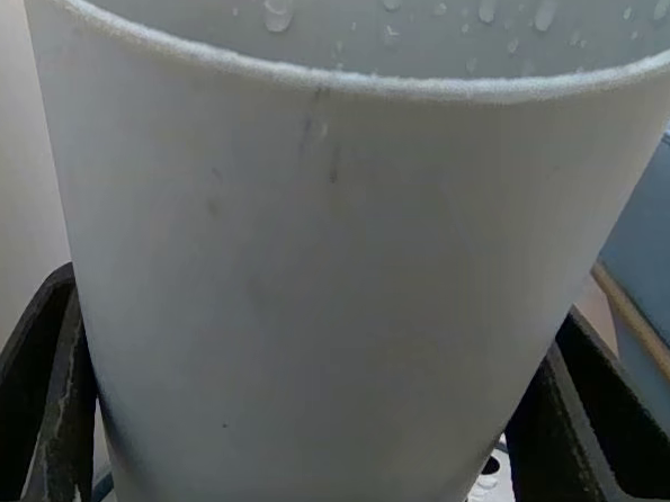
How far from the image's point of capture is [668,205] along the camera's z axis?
69.5 centimetres

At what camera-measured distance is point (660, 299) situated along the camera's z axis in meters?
0.724

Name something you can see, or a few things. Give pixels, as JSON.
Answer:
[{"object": "cup", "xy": [333, 348]}]

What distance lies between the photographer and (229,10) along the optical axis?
4.88 inches

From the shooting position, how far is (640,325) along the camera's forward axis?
75.4 centimetres
